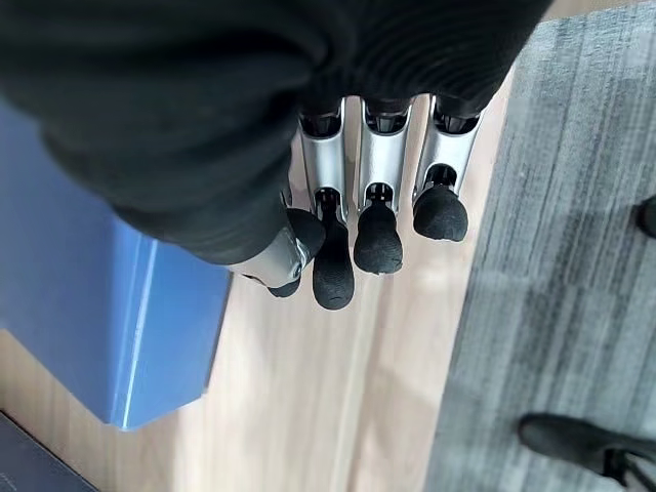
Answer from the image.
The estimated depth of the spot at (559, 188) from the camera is 473 mm.
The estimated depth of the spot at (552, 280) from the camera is 483 mm.
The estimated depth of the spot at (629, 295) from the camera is 441 mm.
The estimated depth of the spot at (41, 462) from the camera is 234 mm.
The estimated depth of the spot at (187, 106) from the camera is 43 mm.
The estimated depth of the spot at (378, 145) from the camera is 122 mm.
